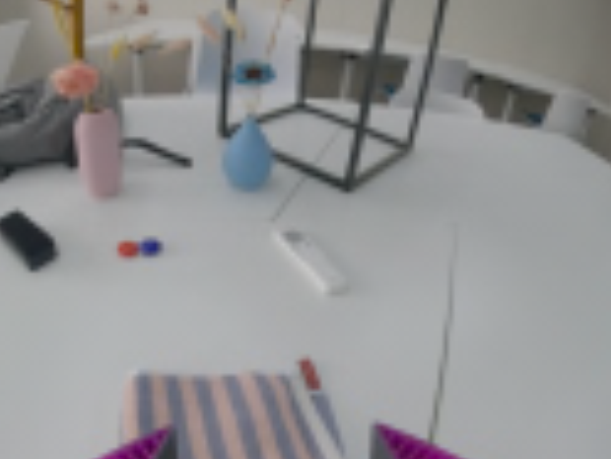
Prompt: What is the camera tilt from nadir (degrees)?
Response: approximately 57°

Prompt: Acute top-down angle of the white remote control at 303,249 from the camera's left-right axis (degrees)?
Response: approximately 57°

